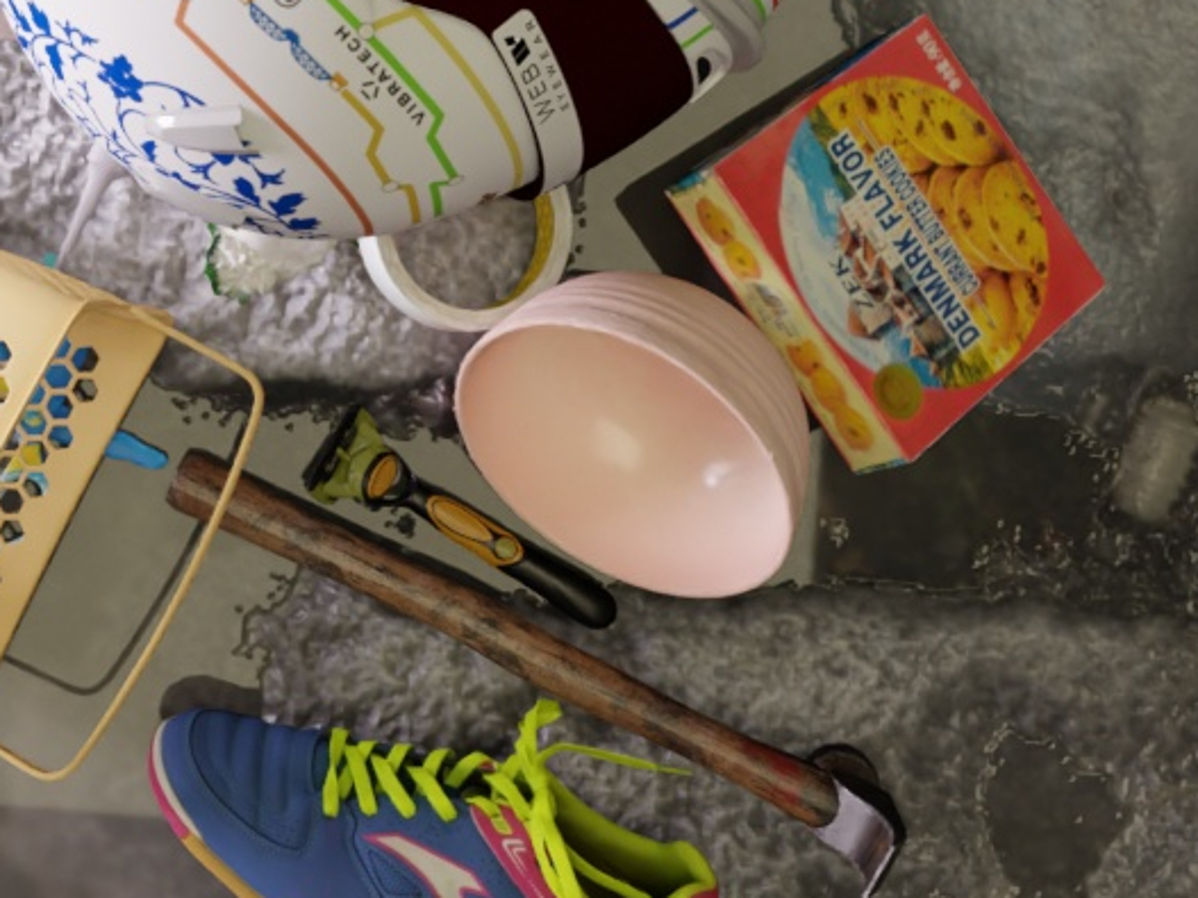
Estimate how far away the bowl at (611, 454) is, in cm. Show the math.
Edges: (460, 433), (811, 433)
True size across the view ~ 14.4 cm
Size in pixels = 811 - 460 = 351 px
Focal length ~ 2090 px
Distance = focal length * true size / size in pixels = 2090 * 14.4 / 351 = 85.7 cm
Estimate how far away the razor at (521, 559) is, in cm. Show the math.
Edges: (331, 428), (605, 628)
True size across the view ~ 14.6 cm
Size in pixels = sqrt((605 - 331)**2 + (628 - 428)**2) = 339 px
Distance = focal length * true size / size in pixels = 2090 * 14.6 / 339 = 90.0 cm
